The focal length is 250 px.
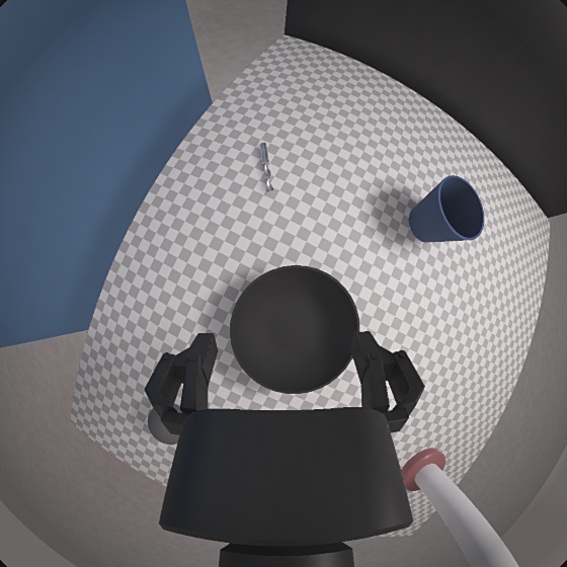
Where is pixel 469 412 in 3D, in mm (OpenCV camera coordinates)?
(332, 231, 310)

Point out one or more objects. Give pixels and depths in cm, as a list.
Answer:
- cup (455, 209): 27.1 cm
- bowl (294, 329): 29.2 cm

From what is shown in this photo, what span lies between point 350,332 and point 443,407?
239mm

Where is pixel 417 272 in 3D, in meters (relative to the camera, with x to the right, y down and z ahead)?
(0.187, -0.015, 0.309)

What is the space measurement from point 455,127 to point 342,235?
35.3cm

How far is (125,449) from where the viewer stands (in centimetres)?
27.3

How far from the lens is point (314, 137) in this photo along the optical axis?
1.004 feet

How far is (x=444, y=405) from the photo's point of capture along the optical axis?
1.006 feet

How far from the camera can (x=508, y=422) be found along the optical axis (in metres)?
1.04

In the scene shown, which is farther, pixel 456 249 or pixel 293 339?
pixel 456 249

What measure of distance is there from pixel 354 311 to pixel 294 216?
0.14 metres

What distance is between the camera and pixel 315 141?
306mm

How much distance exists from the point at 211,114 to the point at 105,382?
42.6cm

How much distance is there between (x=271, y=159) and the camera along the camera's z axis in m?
0.30

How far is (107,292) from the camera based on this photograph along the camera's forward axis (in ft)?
0.92

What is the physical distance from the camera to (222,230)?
294mm

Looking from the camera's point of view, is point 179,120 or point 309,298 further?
point 179,120

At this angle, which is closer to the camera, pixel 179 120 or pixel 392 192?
pixel 392 192
